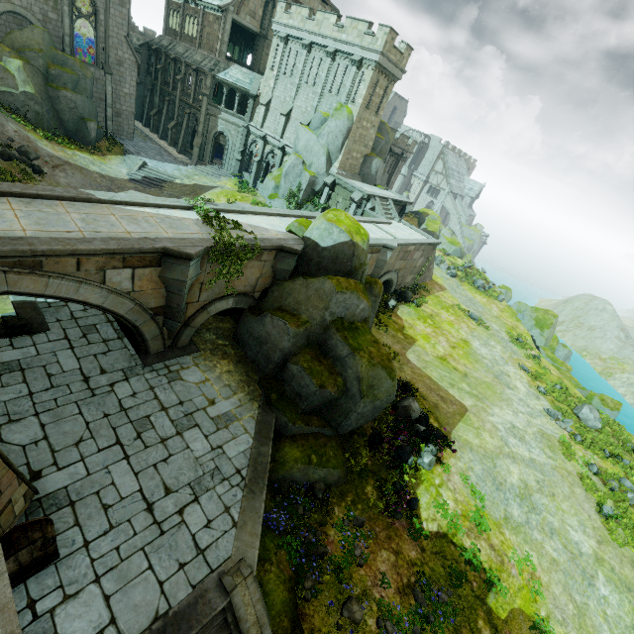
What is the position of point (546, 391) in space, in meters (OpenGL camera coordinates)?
(16.40, -5.35, -22.67)

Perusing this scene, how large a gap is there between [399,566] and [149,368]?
1158 centimetres

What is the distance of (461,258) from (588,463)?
97.4 ft

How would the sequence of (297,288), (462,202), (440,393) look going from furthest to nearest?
(462,202)
(440,393)
(297,288)

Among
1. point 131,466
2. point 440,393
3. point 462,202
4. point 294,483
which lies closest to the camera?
point 131,466

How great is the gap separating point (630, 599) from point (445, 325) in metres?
17.2

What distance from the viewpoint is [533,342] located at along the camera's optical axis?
1278 inches

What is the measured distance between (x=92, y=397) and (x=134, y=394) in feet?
3.97

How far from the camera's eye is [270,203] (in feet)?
103

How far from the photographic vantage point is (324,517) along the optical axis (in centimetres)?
1138

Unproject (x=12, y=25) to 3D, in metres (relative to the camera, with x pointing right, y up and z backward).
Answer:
(-25.06, 24.00, -26.08)

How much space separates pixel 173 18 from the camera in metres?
38.6

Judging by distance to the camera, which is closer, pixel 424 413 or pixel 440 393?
pixel 424 413

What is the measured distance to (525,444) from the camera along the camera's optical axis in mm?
17000

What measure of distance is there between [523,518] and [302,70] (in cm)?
3717

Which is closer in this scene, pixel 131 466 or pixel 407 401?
pixel 131 466

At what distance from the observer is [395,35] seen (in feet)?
81.0

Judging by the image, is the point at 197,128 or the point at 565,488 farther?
the point at 197,128

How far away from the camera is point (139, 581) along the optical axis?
7.50m

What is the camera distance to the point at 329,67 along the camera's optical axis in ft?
91.8

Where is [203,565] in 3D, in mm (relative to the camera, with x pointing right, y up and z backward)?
(-2918, -6385, -8156)

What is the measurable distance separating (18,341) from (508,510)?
2040 centimetres

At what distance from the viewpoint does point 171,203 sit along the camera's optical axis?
1322cm
